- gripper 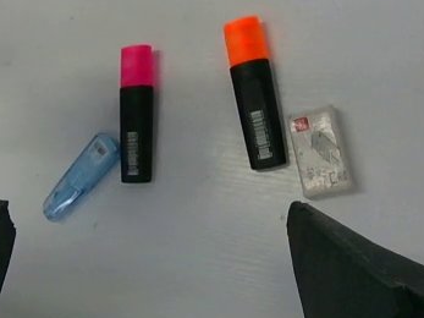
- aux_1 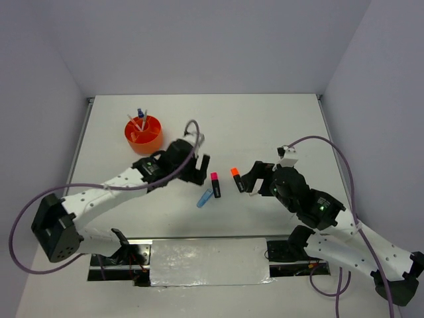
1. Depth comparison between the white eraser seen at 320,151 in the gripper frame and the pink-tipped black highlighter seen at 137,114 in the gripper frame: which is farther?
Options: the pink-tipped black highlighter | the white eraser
the pink-tipped black highlighter
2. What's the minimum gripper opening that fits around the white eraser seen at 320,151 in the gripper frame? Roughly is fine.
3 centimeters
